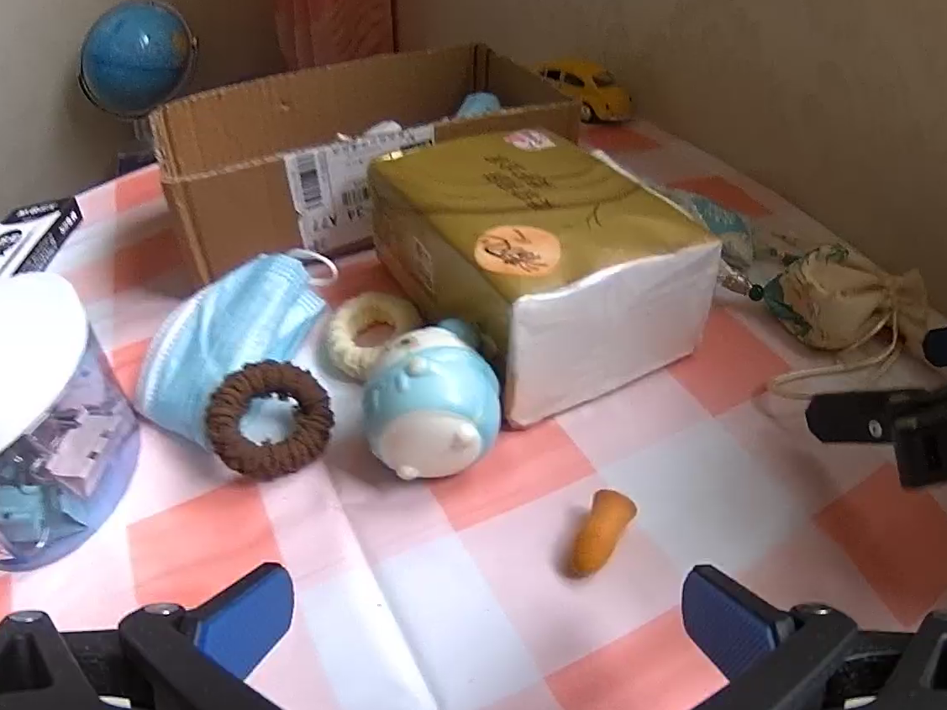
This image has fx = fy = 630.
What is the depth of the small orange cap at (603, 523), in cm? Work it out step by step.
True size ≈ 3.1 cm
Edges: (571, 577), (622, 493)
Size in pixels = √((622 - 571)² + (577 - 493)²) = 98 px
Depth = focal length · true size / size in pixels = 630 · 3.1 / 98 = 19.9 cm
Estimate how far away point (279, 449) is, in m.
0.21
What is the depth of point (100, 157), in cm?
100.1
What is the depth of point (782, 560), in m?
0.19
